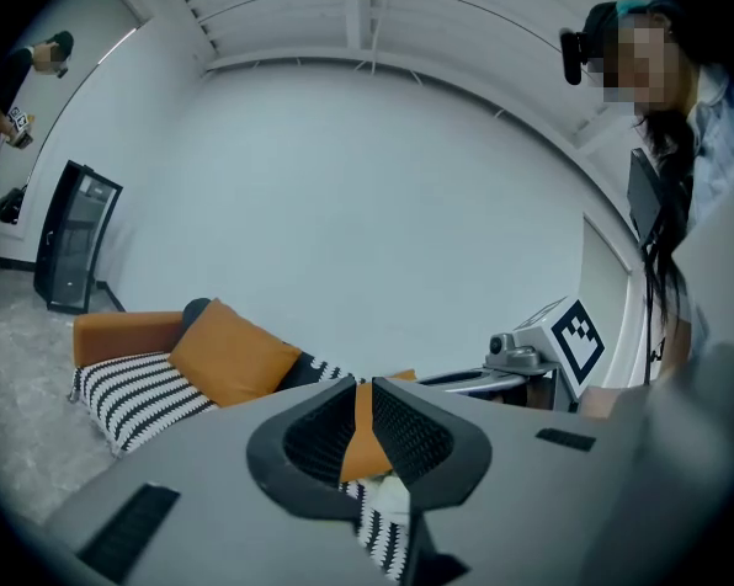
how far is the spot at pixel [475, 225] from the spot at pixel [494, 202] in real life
0.224m.

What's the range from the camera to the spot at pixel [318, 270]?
0.890m.

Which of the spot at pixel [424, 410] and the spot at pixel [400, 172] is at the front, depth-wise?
The spot at pixel [424, 410].

